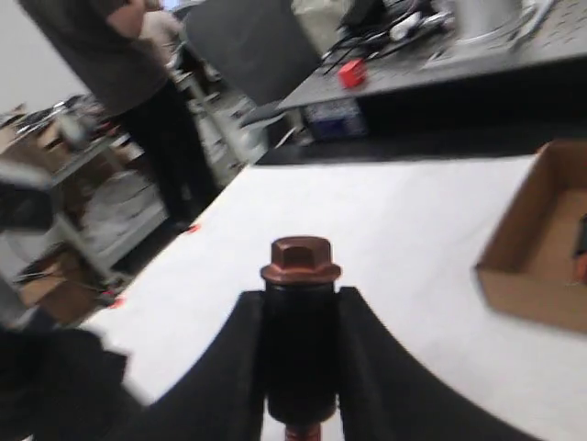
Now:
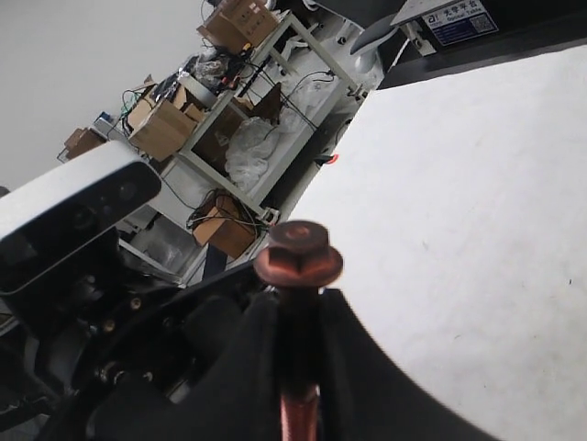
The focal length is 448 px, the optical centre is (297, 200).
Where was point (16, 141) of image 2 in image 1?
out of view
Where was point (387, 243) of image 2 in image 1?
hidden
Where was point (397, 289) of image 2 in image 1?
hidden
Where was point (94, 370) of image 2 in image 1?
out of view
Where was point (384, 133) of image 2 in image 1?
[254, 207]
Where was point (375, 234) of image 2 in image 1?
hidden
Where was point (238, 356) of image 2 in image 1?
on the gripper
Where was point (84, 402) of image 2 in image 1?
out of view
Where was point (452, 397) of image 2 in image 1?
out of view
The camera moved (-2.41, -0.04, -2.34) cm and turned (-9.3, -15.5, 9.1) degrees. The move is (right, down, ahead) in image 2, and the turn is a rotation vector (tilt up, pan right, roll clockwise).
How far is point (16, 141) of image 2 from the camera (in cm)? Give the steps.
Same point in image 1: out of view, so can't triangulate
Estimated depth ≈ 292.9 cm
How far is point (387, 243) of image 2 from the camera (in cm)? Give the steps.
Same point in image 1: hidden, so can't triangulate
Estimated depth ≈ 55.2 cm
